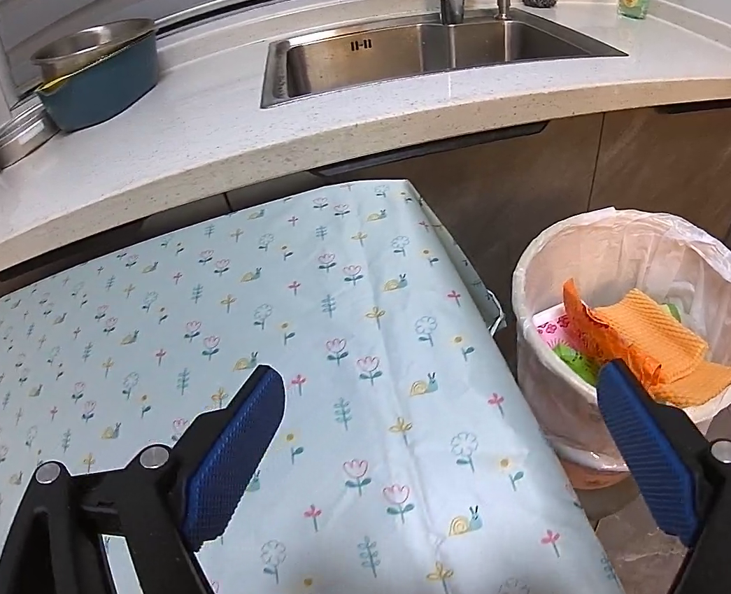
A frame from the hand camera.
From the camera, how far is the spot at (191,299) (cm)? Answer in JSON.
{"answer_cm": 38.9}
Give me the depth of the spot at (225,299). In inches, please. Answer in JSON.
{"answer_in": 15.0}
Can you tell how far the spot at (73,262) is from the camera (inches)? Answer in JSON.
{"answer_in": 18.7}
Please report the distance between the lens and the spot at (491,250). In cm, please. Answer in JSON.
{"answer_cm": 62.9}
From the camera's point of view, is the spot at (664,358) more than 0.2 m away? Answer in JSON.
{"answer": true}
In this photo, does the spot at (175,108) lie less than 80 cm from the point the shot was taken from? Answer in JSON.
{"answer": true}
